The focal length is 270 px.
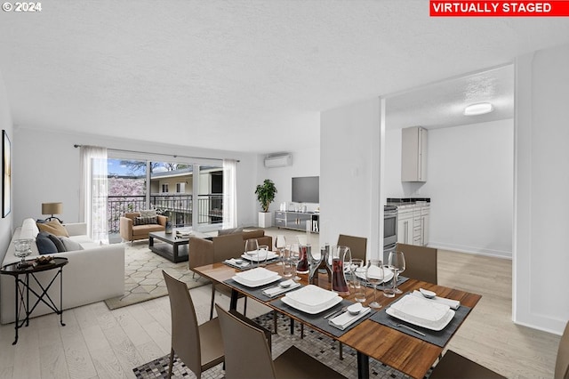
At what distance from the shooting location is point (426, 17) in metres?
1.91

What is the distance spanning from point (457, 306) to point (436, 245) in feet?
16.8

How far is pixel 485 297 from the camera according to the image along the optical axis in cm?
314

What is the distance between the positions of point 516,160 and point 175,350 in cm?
326

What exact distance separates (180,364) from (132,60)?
2654mm

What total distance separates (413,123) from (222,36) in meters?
4.37

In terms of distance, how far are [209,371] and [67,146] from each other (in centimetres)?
606

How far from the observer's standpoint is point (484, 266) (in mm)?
4371

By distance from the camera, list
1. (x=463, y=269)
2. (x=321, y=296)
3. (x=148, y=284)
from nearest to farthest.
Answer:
(x=321, y=296)
(x=148, y=284)
(x=463, y=269)

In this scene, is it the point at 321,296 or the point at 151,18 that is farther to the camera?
the point at 151,18

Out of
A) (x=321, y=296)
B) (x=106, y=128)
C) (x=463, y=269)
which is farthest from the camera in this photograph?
(x=106, y=128)

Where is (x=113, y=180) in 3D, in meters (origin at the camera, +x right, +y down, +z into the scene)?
(-4.46, -0.24, 6.94)

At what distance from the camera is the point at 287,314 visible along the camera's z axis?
50.2 inches

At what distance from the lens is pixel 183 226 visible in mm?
8227

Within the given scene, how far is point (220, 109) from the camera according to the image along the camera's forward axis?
4.12 meters

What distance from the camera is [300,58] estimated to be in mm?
2504

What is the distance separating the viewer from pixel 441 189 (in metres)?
5.74

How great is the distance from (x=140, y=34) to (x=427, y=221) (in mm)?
5905

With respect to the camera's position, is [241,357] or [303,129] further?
[303,129]

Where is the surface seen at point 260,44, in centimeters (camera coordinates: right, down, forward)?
(-21, -123, 226)

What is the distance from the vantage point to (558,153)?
2.37 meters

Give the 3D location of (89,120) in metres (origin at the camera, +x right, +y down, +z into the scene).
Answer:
(-3.42, -1.21, 4.67)

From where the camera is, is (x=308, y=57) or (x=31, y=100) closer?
(x=308, y=57)
